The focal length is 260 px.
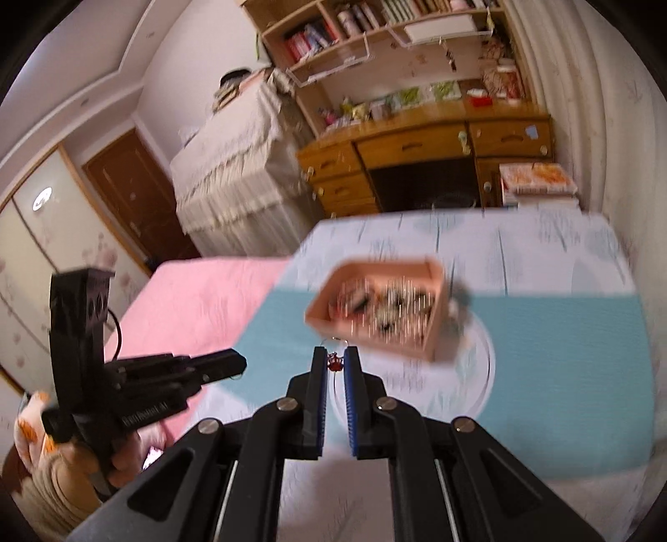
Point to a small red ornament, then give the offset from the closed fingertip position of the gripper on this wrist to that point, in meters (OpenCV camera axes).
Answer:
[334,364], offset (-0.001, 0.004, 0.000)

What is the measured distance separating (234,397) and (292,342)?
135 mm

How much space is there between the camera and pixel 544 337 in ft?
0.713

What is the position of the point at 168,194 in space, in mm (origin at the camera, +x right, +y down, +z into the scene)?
(-2198, -1223, 2688)

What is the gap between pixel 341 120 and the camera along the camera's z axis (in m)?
1.234

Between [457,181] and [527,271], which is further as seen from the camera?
[457,181]

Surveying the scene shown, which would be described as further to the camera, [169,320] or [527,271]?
[169,320]

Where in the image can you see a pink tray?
(436, 300)

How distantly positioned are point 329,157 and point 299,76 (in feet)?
1.828

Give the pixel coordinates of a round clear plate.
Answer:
(480, 367)

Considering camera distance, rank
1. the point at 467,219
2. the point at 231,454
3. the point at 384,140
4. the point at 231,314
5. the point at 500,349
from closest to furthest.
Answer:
the point at 231,454 → the point at 500,349 → the point at 467,219 → the point at 231,314 → the point at 384,140

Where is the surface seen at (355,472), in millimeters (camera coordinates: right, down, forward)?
(22, 197, 218)

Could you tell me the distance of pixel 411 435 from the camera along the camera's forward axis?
6.1 centimetres

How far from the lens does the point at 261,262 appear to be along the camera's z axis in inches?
35.61

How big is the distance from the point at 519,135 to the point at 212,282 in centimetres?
134.6

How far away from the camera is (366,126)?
1026 mm

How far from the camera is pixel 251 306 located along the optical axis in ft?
2.435

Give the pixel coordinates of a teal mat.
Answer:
(563,375)

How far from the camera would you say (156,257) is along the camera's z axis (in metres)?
2.677

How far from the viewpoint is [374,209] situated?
124.3 cm

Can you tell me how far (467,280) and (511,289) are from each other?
0.067 metres
